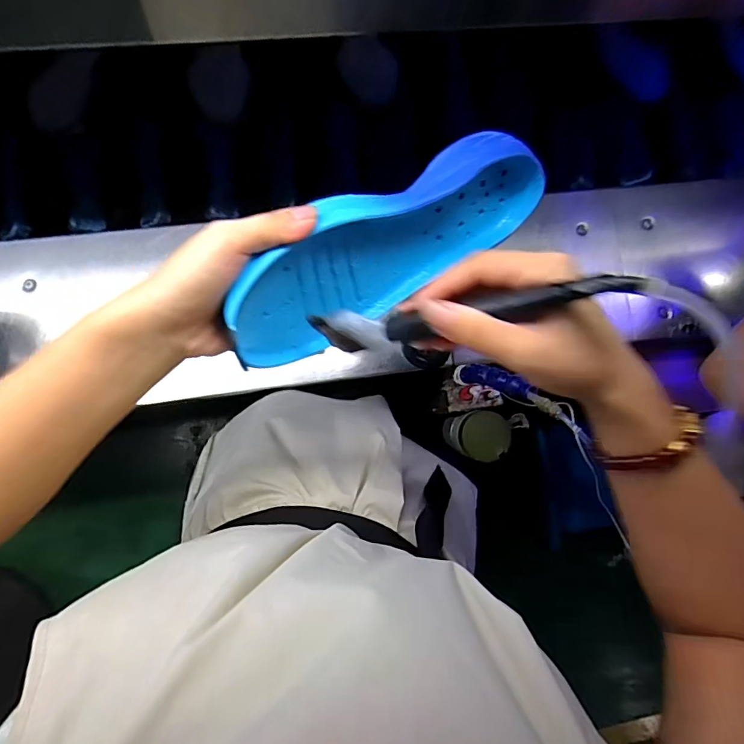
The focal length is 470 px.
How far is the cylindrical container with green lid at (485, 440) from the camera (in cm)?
74.1
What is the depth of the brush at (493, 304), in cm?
24.7
